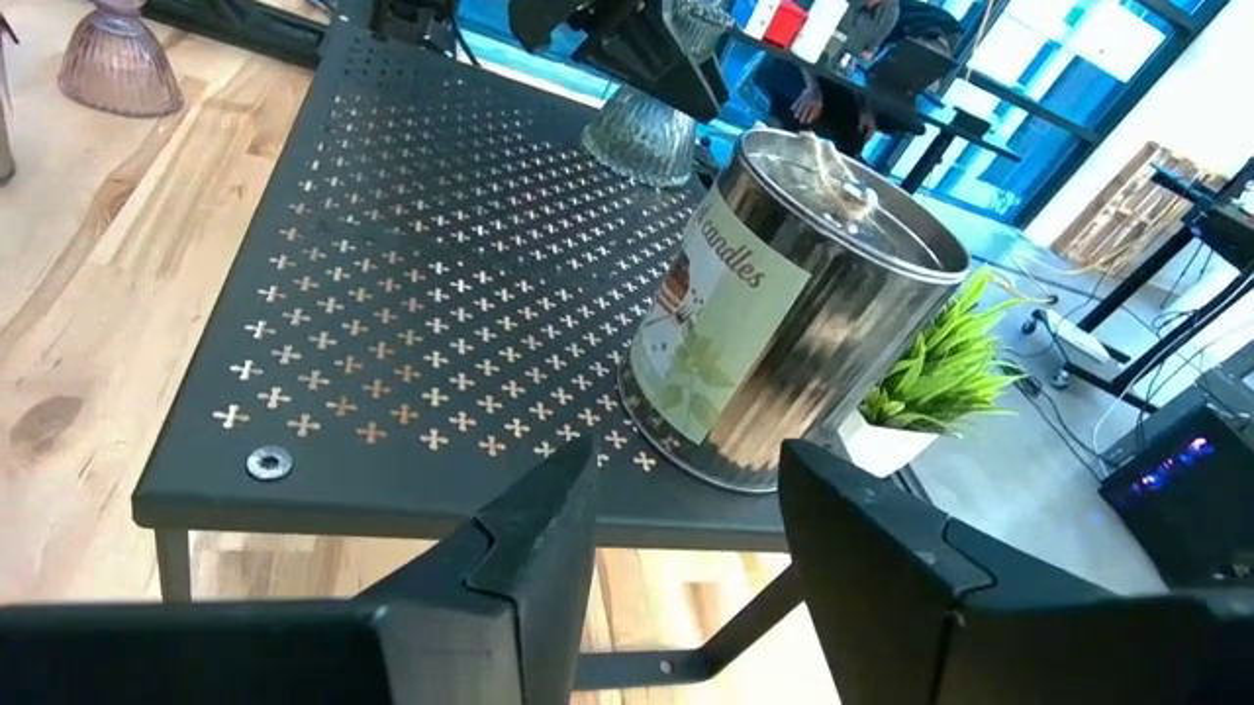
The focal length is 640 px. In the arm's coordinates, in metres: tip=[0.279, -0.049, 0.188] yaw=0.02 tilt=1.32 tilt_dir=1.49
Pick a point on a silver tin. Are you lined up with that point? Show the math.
Silver tin: pixel (886, 263)
Going straight down, the gripper lands at: (575, 652)
Gap right in the picture ≈ 0.044 m
Gap up in the picture ≈ 0.060 m
Picture right, in the arm's axes = (cos(yaw), sin(yaw)) = (cos(0.02), sin(0.02)) = (1.000, 0.020)
Picture up, in the arm's axes = (-sin(yaw), cos(yaw)) = (-0.020, 1.000)
Move = gap right × picture right + gap up × picture up = 0.044 × (1.000, 0.020) + 0.060 × (-0.020, 1.000) = (0.043, 0.061) m
Target = tip + move = (0.279, -0.049) + (0.043, 0.061) = (0.322, 0.012) m
Length of the move = √(0.043² + 0.061²) = 0.075 m
Lined up (within 0.02 m)? 0.075 ≥ 0.02, so no
